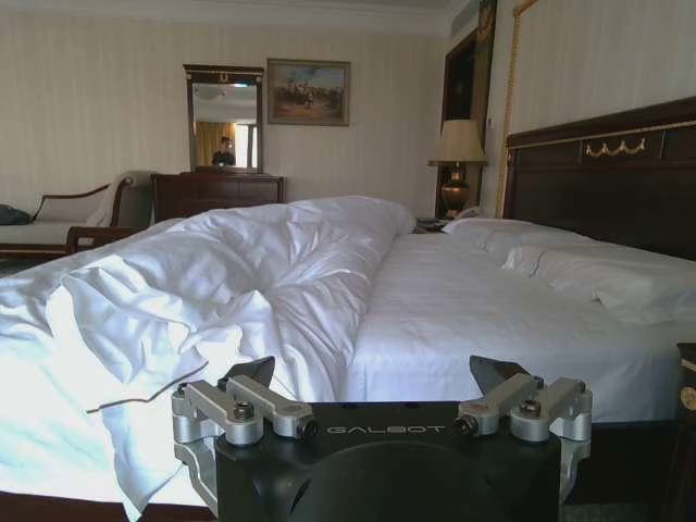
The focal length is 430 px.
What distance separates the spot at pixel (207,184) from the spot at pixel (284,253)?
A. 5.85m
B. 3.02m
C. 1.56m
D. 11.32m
B
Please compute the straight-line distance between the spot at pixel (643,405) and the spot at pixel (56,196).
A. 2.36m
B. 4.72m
B
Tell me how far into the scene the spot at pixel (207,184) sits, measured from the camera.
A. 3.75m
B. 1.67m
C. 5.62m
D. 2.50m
A
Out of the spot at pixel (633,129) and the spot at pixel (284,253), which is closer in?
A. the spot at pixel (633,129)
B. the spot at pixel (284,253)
B
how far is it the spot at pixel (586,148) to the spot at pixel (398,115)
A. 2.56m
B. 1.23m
A
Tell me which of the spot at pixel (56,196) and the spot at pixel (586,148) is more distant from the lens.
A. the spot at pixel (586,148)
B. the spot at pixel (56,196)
B
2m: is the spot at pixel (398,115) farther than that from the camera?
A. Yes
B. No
A
